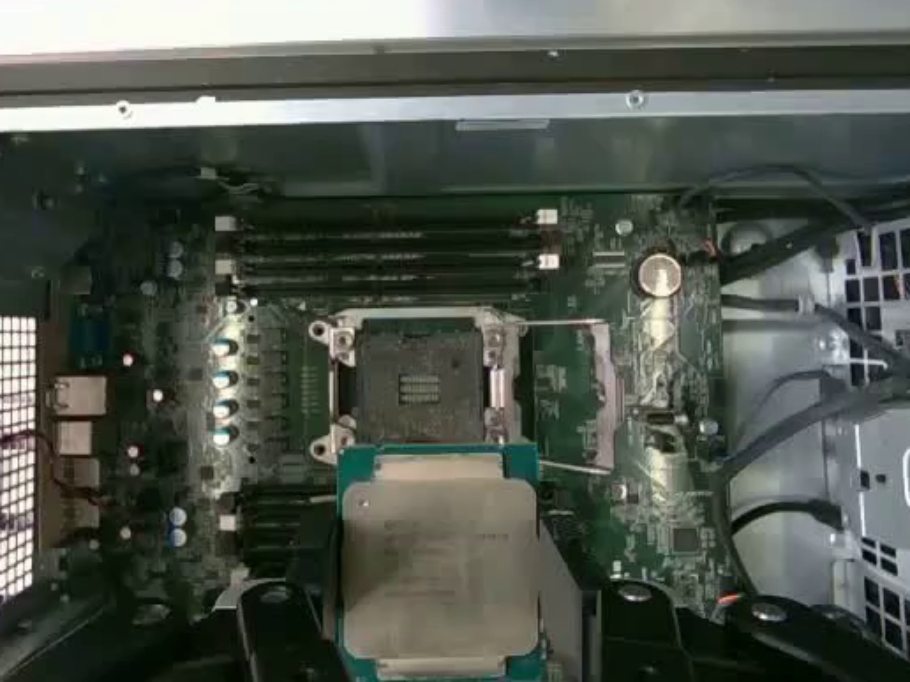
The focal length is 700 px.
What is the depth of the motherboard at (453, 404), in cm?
32.1
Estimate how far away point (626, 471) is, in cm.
32.4
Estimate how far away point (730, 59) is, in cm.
18.6
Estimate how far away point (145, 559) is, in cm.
32.5
